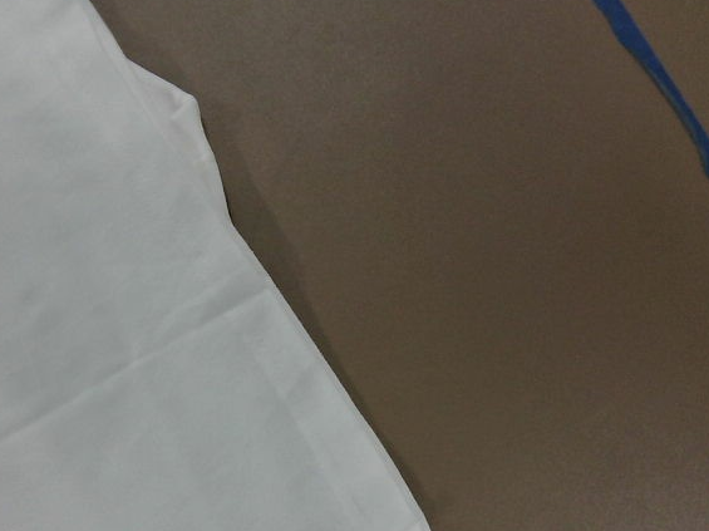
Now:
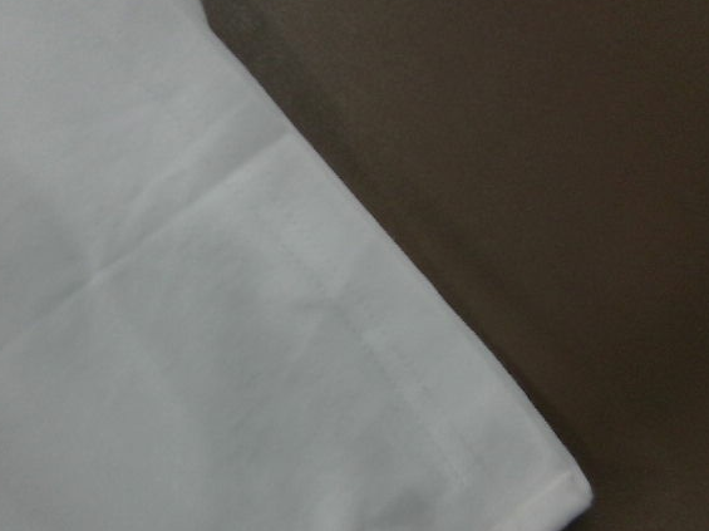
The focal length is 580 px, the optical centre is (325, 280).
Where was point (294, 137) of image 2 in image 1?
[271, 290]
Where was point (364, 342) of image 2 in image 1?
[297, 427]
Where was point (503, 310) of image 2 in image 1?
[389, 418]
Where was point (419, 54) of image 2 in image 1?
[360, 243]
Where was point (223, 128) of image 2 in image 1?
[227, 280]
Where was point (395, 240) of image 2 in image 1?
[327, 363]
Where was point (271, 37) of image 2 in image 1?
[266, 219]
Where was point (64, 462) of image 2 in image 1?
[103, 477]
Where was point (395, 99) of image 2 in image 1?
[340, 271]
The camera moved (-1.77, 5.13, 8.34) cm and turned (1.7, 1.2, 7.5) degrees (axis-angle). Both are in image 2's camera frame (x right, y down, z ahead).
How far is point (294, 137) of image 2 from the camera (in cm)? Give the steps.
In image 1: (271, 290)
Lens distortion: small
Corrected for the turn = (271, 290) rotated by (-1.7, -1.2, -7.5) degrees = (262, 315)
Shift in y = 315 - 137 = 178 px
Pixels from centre = 315 - 280 = 35 px
Depth = (focal length · move down - pixels from centre · move ahead) / shift = (580 · 5.13 - 35 · 8.34) / 178 = (2975.4 - 291.9) / 178 = 2683.5 / 178 = 15.1 cm
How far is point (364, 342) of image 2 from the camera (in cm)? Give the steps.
In image 1: (297, 427)
Lens distortion: small
Corrected for the turn = (297, 427) rotated by (-1.7, -1.2, -7.5) degrees = (305, 449)
Shift in y = 449 - 342 = 107 px
Pixels from centre = 449 - 280 = 169 px
Depth = (focal length · move down - pixels from centre · move ahead) / shift = (580 · 5.13 - 169 · 8.34) / 107 = (2975.4 - 1409.46) / 107 = 1565.94 / 107 = 14.6 cm
